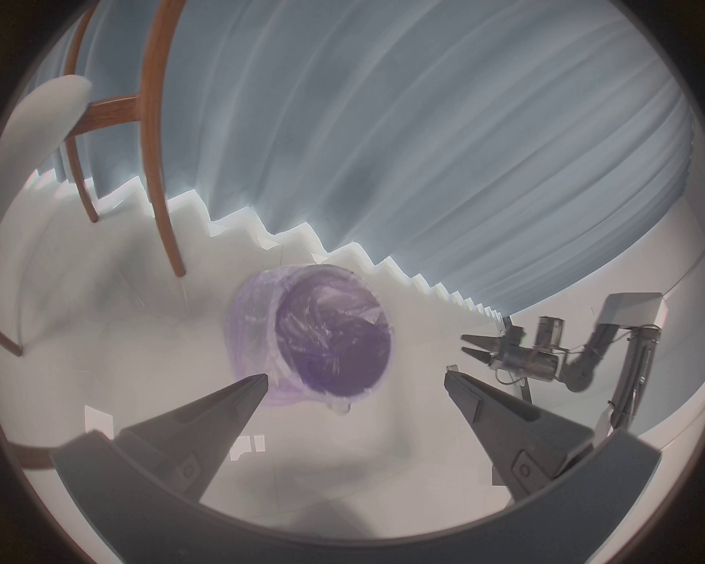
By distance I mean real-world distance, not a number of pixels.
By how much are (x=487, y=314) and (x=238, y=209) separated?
190.9 centimetres

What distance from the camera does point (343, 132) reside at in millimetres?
347

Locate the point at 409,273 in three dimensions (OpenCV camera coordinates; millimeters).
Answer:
(272, -46, 884)

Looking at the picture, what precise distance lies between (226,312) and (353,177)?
491 millimetres

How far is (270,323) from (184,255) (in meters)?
0.399

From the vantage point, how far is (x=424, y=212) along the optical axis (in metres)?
0.583

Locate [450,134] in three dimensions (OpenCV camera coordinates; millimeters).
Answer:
(209, -315, 312)

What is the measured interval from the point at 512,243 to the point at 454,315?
0.545 metres

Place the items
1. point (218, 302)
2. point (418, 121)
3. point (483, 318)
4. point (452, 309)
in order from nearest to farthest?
point (418, 121)
point (218, 302)
point (452, 309)
point (483, 318)

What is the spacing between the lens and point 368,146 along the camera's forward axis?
1.412 ft

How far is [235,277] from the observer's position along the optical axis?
469mm

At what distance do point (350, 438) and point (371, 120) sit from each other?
804mm

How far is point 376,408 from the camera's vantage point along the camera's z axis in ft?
1.680

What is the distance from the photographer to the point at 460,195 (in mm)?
494

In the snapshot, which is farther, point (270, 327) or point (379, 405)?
point (379, 405)

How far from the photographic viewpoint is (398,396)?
57.8 centimetres

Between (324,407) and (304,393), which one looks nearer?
(304,393)

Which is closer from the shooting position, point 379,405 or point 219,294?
point 219,294

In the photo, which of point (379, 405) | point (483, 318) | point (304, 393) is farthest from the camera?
point (483, 318)

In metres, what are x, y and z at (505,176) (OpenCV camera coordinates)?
(0.495, -0.342, 0.458)

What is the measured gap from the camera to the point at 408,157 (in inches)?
14.91

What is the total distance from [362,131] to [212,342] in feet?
2.001

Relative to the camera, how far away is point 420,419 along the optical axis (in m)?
0.577
